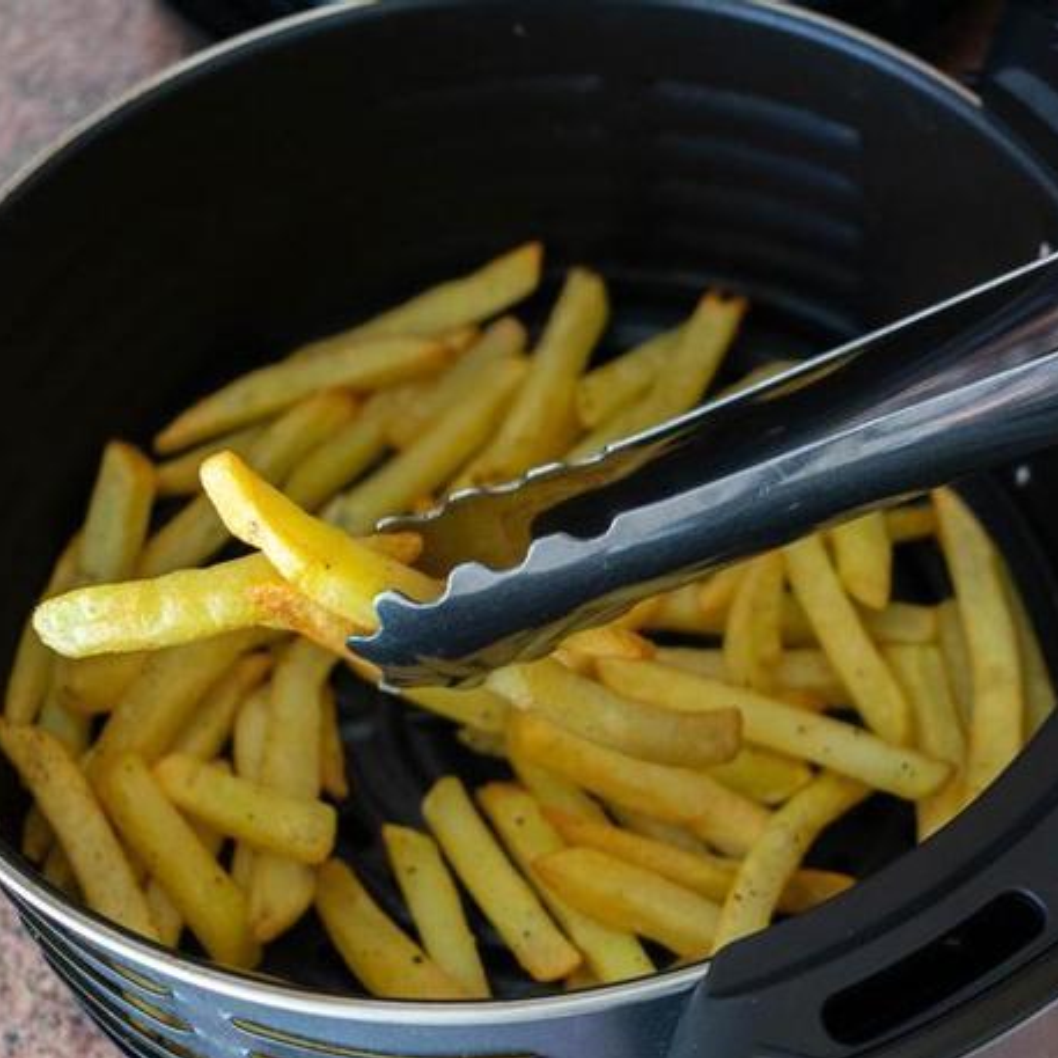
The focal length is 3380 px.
(1) What depth would a depth sensor at the camera report for the french fry at <781, 725>?
Solution: 61.2 cm
(2) i need the depth for the stainless steel tongs shaft
Solution: 50.9 cm
(3) how far away is the spot at pixel <850, 390> from the camera in this shot
Solution: 52.4 cm
(4) How far away from the viewer does the spot at pixel <741, 633> sit?
Solution: 63.1 cm
(5) Tell me the distance between the camera and the spot at pixel <438, 762>.
Solution: 65.1 cm
(6) Now find how far the french fry at <781, 725> is from the stainless steel tongs shaft at <994, 371>.
Solution: 12.2 cm
(7) What distance is the spot at pixel <1042, 591> from the camera at?
Solution: 67.0 cm
